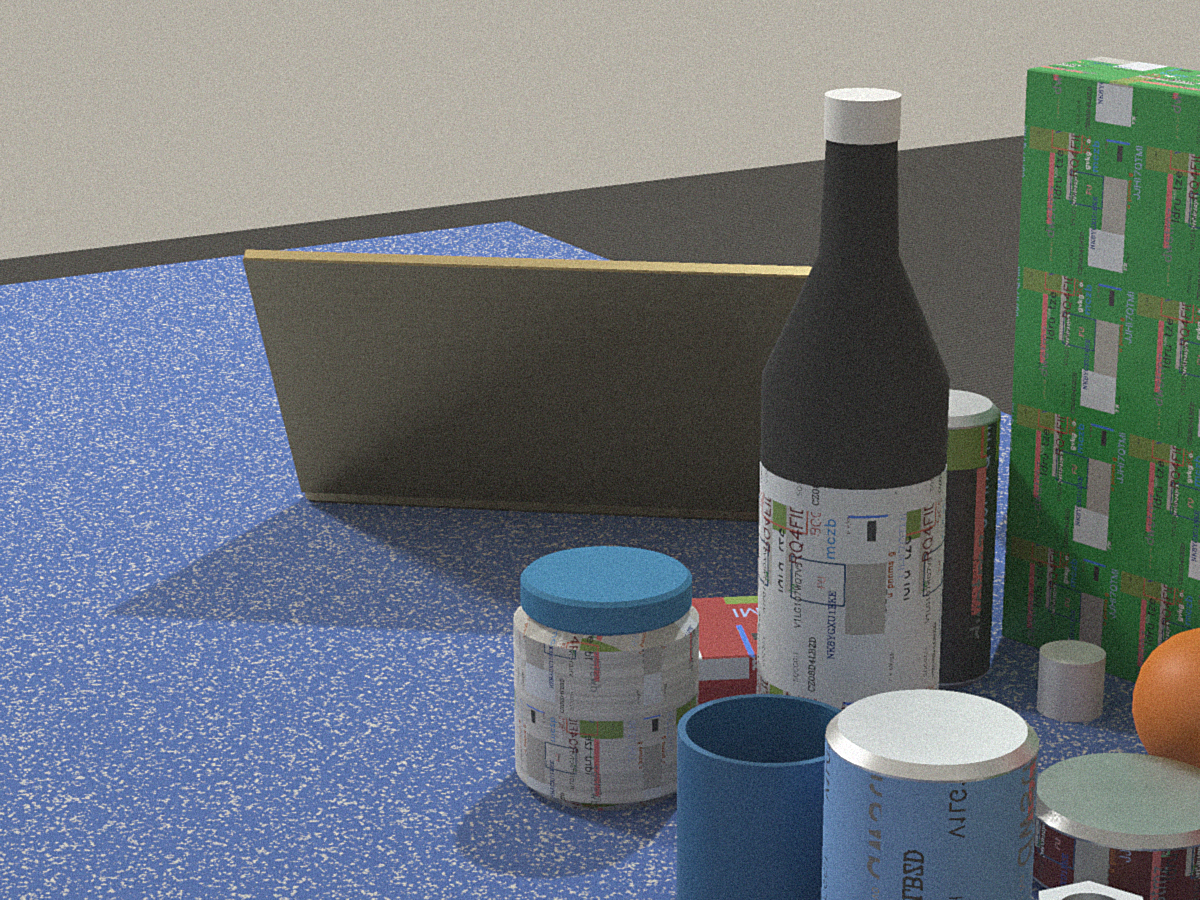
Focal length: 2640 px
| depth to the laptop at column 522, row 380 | 1.4 meters |
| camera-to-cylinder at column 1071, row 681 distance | 1.2 meters |
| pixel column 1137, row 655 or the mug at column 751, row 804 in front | the mug at column 751, row 804 |
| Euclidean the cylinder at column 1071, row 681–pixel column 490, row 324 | 0.4 meters |
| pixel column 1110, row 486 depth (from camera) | 1.2 meters |
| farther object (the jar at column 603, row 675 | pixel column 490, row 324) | pixel column 490, row 324 |
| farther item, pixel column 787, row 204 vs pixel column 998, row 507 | pixel column 787, row 204 |
